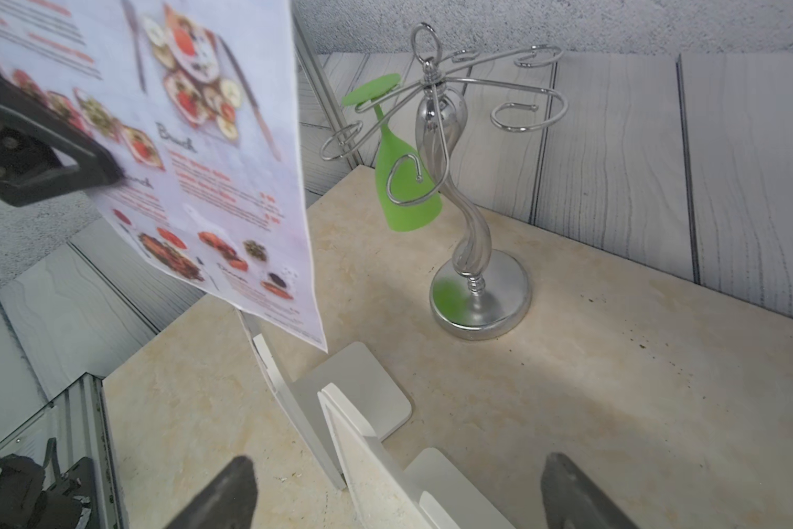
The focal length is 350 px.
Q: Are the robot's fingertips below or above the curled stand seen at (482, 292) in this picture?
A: below
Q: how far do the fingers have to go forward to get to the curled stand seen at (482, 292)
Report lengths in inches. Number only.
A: 14.5
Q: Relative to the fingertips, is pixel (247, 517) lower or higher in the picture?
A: lower
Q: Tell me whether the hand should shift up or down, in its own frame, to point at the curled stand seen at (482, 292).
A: down
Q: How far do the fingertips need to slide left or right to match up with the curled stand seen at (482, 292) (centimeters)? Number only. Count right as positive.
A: 11.2
